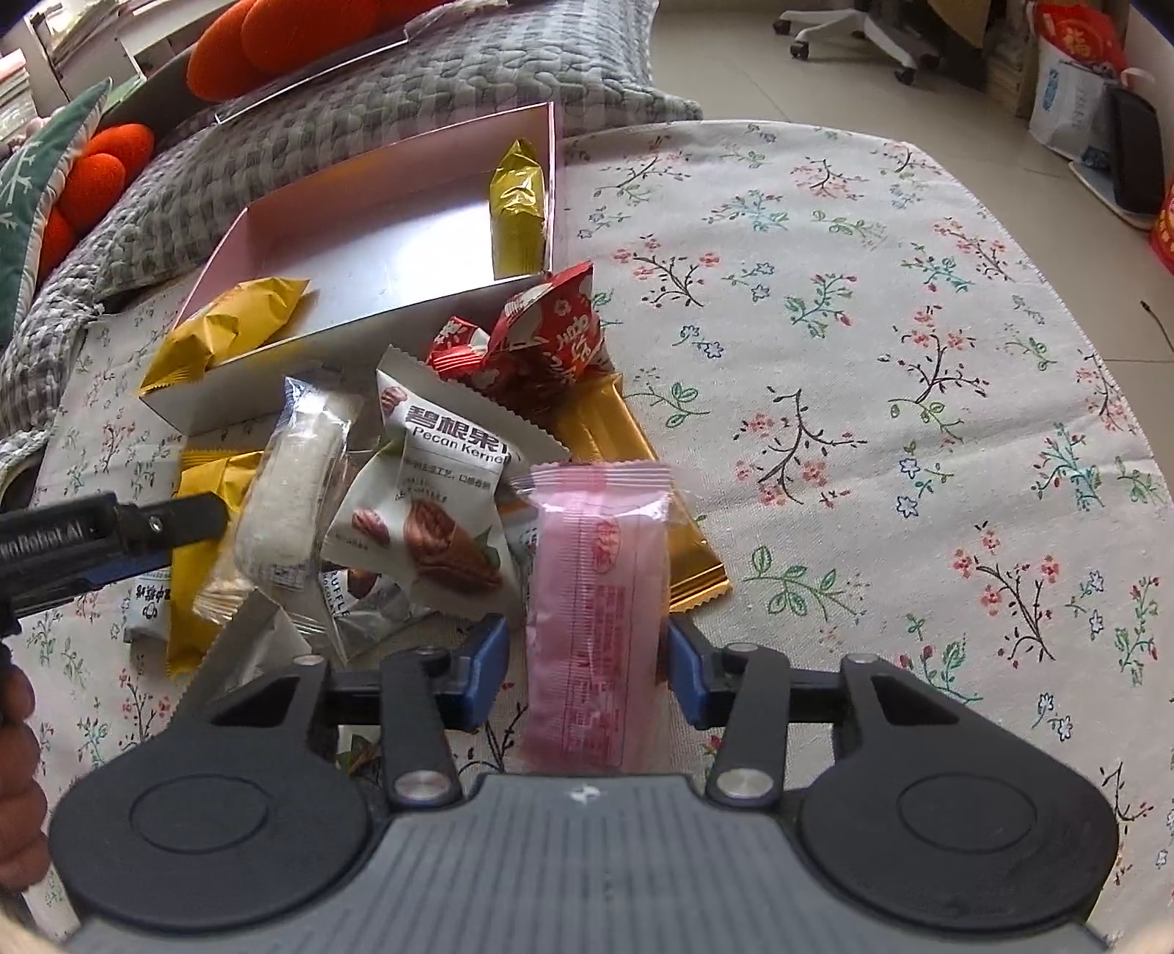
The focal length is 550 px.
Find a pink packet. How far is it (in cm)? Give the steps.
Position in the image: (599, 608)
Opposite edges: (527, 614), (667, 620)
Size in pixels = √((667 − 527)² + (620 − 614)²) = 140 px
Actual size ≈ 3.2 cm
Depth = focal length × actual size / size in pixels = 550 × 3.2 / 140 = 12.6 cm
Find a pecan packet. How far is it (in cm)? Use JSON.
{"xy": [434, 500], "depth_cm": 16.9}
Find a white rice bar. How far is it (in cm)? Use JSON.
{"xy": [294, 484], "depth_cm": 19.1}
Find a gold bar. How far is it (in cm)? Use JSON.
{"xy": [608, 425], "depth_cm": 20.9}
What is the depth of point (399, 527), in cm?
17.0
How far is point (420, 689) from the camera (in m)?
0.08
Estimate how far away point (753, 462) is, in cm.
20.6
